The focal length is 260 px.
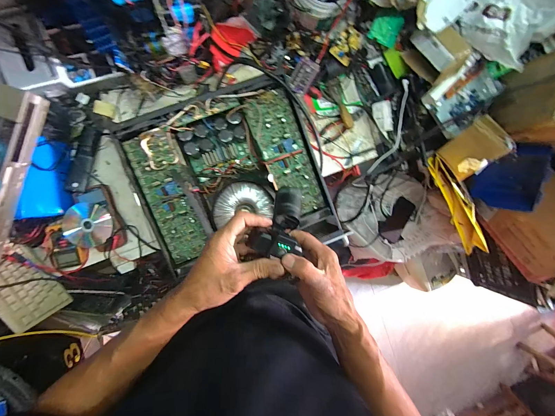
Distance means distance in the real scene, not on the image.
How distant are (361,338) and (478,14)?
0.79 meters

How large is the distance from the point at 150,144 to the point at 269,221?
1.356 ft

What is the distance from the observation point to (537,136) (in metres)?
0.64

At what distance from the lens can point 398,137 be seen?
744 mm

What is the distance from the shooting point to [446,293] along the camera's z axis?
1.50m

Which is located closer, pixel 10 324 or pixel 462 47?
pixel 10 324

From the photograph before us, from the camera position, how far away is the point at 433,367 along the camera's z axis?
1.52 metres

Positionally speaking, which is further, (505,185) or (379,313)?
(379,313)

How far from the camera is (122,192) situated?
28.60 inches

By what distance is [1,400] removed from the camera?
500mm

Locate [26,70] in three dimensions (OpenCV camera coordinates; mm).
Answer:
(-555, -305, 577)

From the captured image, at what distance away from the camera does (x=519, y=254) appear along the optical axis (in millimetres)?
864

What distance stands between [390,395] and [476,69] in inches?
32.13

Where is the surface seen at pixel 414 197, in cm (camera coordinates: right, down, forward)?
(48.8, -3.8, 92.9)

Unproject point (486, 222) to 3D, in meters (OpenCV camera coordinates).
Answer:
(0.766, 0.052, 0.960)

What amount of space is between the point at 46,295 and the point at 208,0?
0.82m

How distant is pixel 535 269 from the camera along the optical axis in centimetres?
82.6

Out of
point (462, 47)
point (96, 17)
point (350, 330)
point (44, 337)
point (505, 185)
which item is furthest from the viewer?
point (505, 185)

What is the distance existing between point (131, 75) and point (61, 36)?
161 mm

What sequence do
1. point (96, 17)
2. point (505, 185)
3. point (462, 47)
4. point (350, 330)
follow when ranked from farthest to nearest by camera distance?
point (505, 185), point (462, 47), point (96, 17), point (350, 330)

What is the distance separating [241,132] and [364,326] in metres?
0.53

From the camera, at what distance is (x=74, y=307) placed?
88.2 cm

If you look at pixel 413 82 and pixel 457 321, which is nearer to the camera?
pixel 413 82
